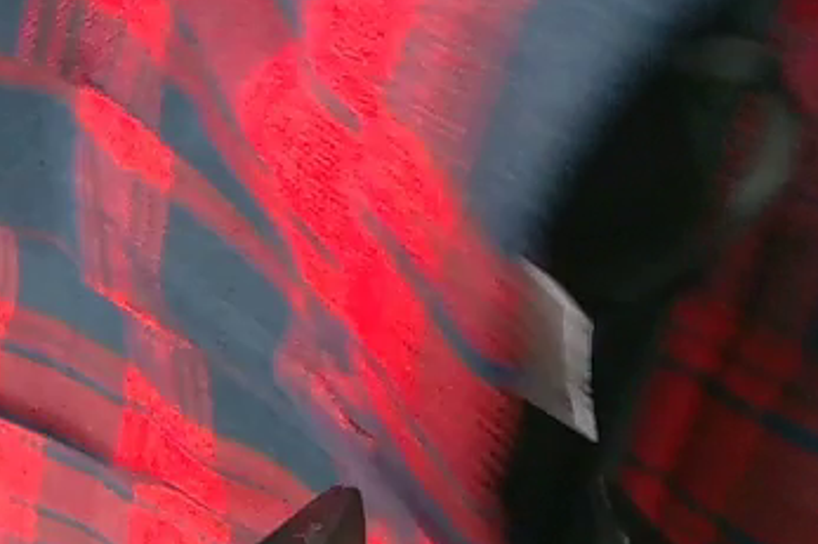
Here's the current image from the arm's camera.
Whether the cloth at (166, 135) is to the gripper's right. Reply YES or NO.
NO

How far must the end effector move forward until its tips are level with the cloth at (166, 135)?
7.3 centimeters

